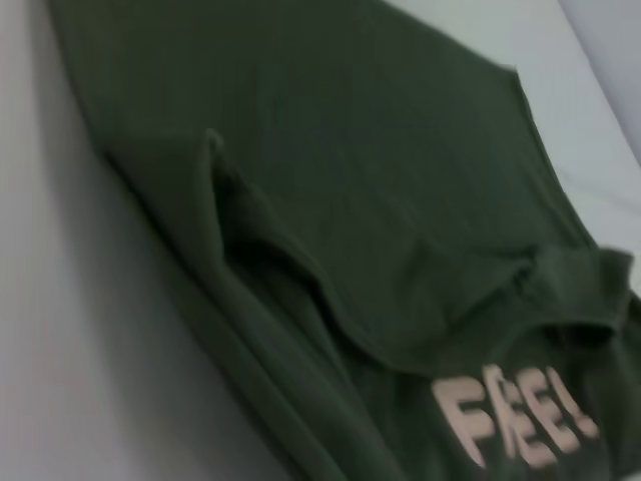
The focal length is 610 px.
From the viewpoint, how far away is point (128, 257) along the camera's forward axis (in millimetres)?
245

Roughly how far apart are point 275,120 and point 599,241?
1.419 ft

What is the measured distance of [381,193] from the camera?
39.4cm

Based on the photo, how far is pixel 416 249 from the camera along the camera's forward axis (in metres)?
0.388

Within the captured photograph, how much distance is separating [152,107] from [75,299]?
111 mm

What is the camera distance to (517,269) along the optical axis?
460mm

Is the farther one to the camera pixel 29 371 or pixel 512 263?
pixel 512 263

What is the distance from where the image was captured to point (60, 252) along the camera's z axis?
228 mm

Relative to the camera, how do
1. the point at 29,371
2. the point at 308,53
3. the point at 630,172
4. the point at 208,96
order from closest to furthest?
the point at 29,371 → the point at 208,96 → the point at 308,53 → the point at 630,172

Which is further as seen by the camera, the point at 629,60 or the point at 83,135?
the point at 629,60

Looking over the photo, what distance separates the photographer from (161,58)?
0.314 metres

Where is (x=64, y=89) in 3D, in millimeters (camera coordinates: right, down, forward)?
(-107, -67, 264)

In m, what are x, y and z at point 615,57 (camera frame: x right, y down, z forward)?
(0.474, -0.294, 0.968)

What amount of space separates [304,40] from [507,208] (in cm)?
21.9

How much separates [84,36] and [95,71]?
0.065 ft

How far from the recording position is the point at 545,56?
0.823 m

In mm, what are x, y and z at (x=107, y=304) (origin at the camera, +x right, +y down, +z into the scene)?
(-77, 22, 230)

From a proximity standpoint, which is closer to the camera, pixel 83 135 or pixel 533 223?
pixel 83 135

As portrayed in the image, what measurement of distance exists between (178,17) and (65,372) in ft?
0.696

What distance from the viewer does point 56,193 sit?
9.38 inches

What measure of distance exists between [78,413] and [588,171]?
66.8 centimetres

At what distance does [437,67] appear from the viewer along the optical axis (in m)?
0.542

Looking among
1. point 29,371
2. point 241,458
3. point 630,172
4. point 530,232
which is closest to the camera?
point 29,371
